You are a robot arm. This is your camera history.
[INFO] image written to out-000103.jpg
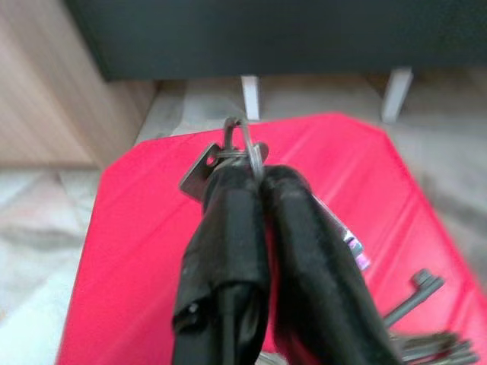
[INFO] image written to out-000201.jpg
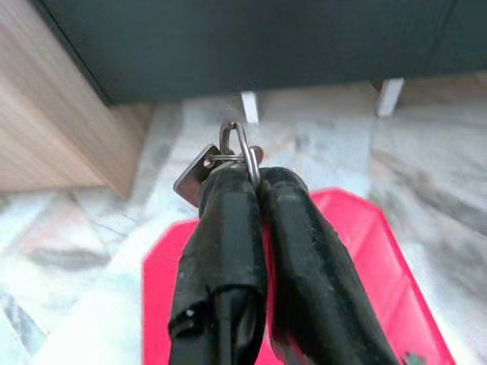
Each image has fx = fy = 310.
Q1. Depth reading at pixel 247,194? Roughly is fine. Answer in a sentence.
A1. I'd estimate 7 cm.

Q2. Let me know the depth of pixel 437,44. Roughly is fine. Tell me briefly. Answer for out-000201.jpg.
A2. About 63 cm from the camera.

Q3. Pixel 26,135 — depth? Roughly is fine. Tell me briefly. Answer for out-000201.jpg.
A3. Around 66 cm.

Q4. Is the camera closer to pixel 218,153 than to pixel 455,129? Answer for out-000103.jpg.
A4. Yes

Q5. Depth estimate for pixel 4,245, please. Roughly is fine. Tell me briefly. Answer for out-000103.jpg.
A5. Maybe 78 cm.

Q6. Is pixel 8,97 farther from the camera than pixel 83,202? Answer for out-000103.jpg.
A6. No

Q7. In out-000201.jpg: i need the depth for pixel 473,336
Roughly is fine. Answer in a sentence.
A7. The camera is 62 cm from pixel 473,336.

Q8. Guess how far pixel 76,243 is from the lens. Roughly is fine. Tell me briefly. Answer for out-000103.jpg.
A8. About 76 cm.

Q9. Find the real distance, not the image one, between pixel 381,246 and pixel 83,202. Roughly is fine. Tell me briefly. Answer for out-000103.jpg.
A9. approx 83 cm

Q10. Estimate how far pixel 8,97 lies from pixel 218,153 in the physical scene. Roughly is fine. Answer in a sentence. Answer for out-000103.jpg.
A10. It comes to 73 cm.

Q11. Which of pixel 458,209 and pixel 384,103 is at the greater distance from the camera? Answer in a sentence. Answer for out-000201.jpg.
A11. Pixel 384,103 is more distant.

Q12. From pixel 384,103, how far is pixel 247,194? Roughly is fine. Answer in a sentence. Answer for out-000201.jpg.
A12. They're about 95 cm apart.

